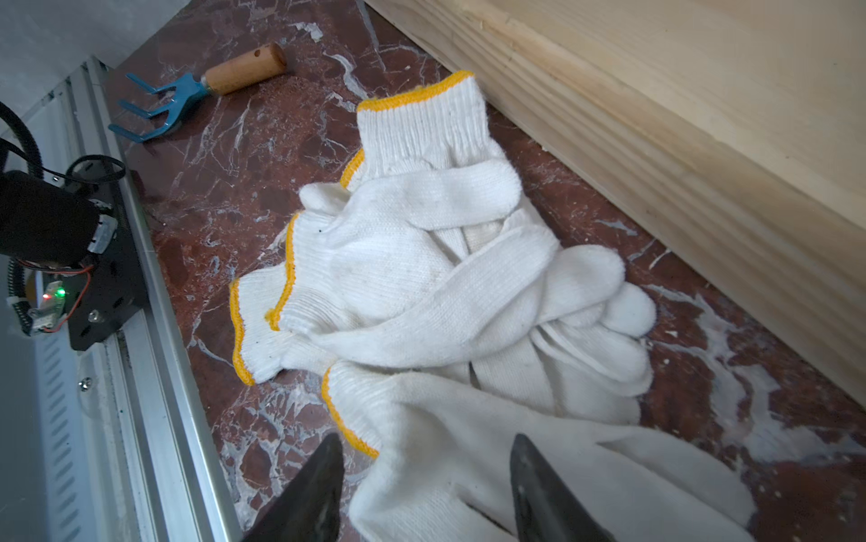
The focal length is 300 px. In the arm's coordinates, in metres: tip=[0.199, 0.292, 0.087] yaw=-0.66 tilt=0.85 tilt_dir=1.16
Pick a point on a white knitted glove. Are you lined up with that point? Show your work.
White knitted glove: pixel (437, 432)
Spot straight below the gripper: (449, 432)
Error right in the image ≈ -0.005 m
Error up in the image ≈ 0.000 m
Image right, in the arm's axes = (cos(yaw), sin(yaw)) = (cos(-0.66), sin(-0.66)) = (0.790, -0.613)
Image up, in the arm's axes = (-sin(yaw), cos(yaw)) = (0.613, 0.790)
Move = error right × image right + error up × image up = -0.005 × (0.790, -0.613) + 0.000 × (0.613, 0.790) = (-0.004, 0.003) m
Goal = tip + move = (0.199, 0.292) + (-0.004, 0.003) = (0.195, 0.295) m
Length of the move = √((-0.004)² + 0.003²) = 0.005 m
Lined up (within 0.02 m)? 0.005 < 0.02, so yes
